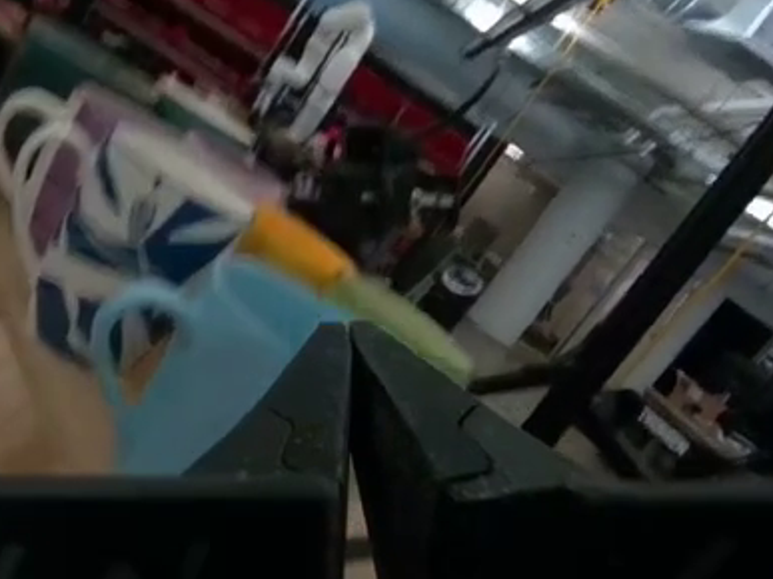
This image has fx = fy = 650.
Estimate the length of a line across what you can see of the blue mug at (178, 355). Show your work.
Physical size ≈ 8.7 cm
Endpoints: (114, 419), (268, 268)
Size in the image = √((268 − 114)² + (419 − 268)²) = 216 px
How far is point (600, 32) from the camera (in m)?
4.340
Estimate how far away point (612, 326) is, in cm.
77.0
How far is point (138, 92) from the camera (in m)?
0.446
